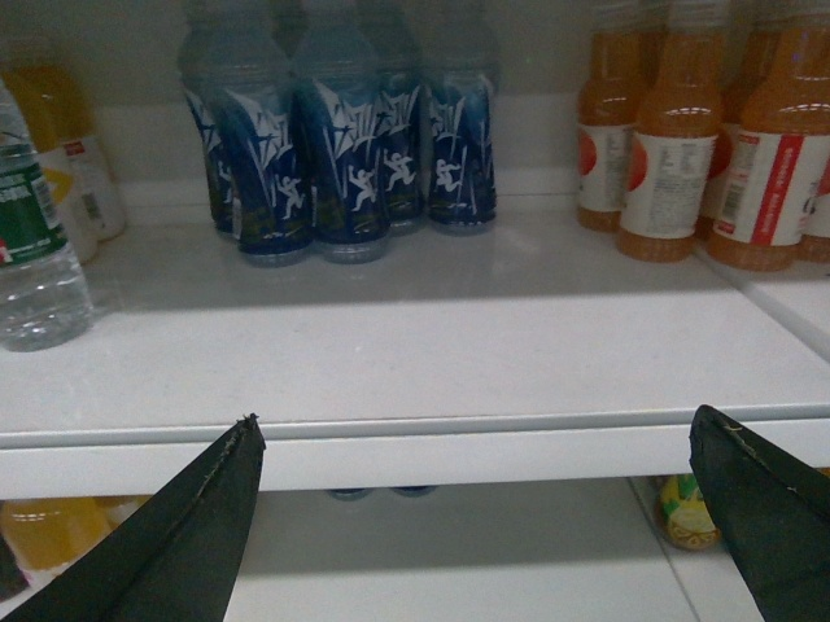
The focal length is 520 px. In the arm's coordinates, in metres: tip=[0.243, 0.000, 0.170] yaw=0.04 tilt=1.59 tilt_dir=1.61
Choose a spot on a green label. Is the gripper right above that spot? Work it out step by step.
Green label: at (33, 248)
Spot straight below the gripper: below the picture
Gap right in the picture ≈ -0.252 m
Gap up in the picture ≈ 0.230 m
Picture right, in the arm's axes = (cos(yaw), sin(yaw)) = (cos(0.04), sin(0.04)) = (0.999, 0.040)
Picture up, in the arm's axes = (-sin(yaw), cos(yaw)) = (-0.040, 0.999)
Move = gap right × picture right + gap up × picture up = -0.252 × (0.999, 0.040) + 0.230 × (-0.040, 0.999) = (-0.261, 0.220) m
New position = tip + move = (0.243, 0.000) + (-0.261, 0.220) = (-0.018, 0.220) m
Distance to move = √((-0.261)² + 0.220²) = 0.341 m
Lined up (within 0.02 m)? 0.341 ≥ 0.02, so no
